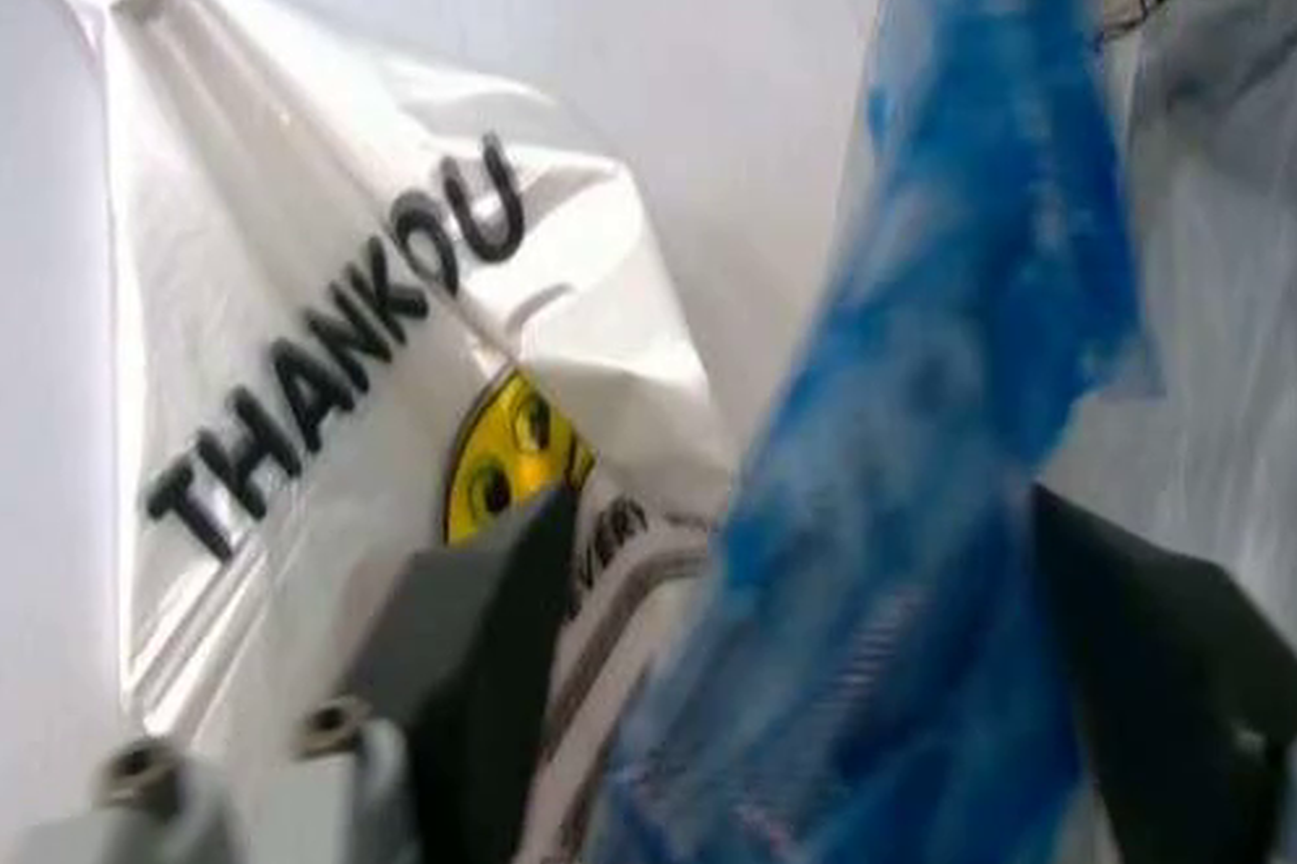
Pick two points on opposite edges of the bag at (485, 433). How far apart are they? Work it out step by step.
Physical size ≈ 22.0 cm
Edges: (119, 489), (710, 400)
Apparent size = √((710 − 119)² + (489 − 400)²) = 598 px
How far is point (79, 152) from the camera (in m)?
0.310
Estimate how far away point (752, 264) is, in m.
0.505
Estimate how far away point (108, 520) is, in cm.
31.0
